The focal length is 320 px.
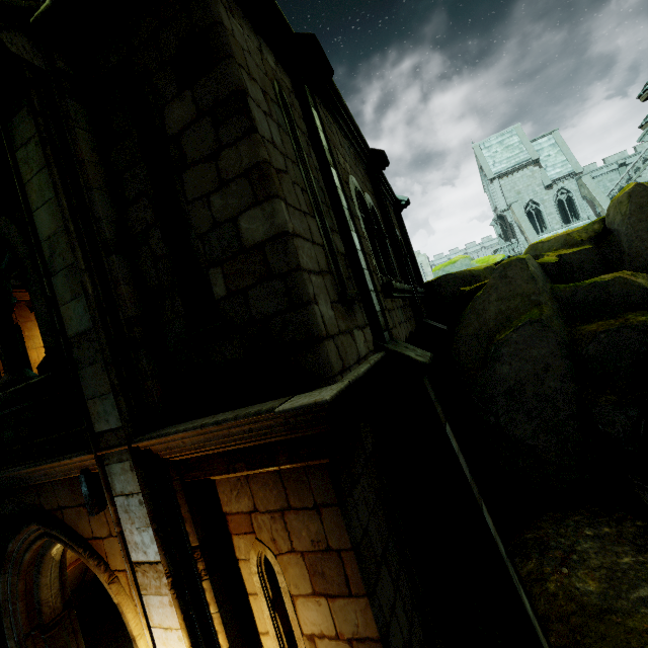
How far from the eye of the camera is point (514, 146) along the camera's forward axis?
39156 millimetres

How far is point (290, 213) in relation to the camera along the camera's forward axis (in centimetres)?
284

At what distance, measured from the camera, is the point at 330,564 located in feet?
9.28

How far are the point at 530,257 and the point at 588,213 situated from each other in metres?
37.6

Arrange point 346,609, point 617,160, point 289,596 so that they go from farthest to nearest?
point 617,160 > point 289,596 > point 346,609

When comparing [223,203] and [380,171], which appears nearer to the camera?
[223,203]

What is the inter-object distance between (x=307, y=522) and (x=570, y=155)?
4906 centimetres

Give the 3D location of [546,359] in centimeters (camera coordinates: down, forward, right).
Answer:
(87, 786, 539)

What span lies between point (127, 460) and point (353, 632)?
8.30 feet

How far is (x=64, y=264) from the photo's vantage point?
10.3 feet

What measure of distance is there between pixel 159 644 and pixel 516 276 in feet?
33.0

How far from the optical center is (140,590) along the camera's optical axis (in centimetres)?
312

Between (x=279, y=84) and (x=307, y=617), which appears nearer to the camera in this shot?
(x=307, y=617)

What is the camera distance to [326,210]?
3963 mm

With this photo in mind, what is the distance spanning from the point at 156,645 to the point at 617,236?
13853mm

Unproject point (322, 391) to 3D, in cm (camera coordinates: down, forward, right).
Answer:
(51, 246, -1)

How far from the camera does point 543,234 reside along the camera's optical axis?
125 feet

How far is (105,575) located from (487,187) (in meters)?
50.4

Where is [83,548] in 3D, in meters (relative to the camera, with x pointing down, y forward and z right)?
(2.49, 3.60, -2.67)

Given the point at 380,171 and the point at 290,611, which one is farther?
the point at 380,171

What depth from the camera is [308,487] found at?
112 inches

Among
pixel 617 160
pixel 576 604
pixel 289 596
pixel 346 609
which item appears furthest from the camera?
pixel 617 160

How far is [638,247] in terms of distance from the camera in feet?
30.6
